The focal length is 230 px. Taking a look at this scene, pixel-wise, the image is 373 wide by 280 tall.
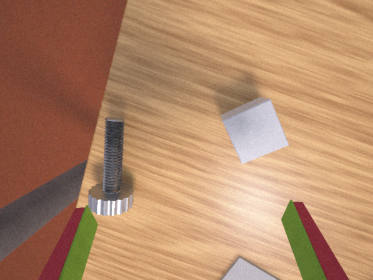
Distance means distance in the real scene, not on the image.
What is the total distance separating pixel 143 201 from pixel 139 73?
0.389 feet

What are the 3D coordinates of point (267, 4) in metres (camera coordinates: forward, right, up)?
(0.171, 0.061, 0.102)

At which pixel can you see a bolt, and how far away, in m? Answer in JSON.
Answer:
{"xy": [112, 189], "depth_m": 0.191}

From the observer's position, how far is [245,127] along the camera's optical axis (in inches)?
6.24

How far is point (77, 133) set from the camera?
3.968 feet

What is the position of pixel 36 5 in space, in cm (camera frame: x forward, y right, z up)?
(108.7, -72.0, 64.2)

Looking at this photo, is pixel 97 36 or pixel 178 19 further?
pixel 97 36

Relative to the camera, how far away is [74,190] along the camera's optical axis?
0.66 m

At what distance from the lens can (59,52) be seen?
44.26 inches

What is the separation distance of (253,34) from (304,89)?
60 millimetres

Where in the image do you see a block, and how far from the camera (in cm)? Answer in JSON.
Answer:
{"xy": [254, 130], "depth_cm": 15.8}

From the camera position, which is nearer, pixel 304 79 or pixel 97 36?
pixel 304 79

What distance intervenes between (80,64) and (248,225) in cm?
117.6

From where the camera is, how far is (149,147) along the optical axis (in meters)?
0.21

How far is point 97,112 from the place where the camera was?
46.17 inches

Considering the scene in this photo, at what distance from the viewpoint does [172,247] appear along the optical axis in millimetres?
228

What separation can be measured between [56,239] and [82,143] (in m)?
0.65

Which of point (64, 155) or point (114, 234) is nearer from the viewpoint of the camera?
point (114, 234)

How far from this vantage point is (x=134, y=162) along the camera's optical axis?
21.2cm
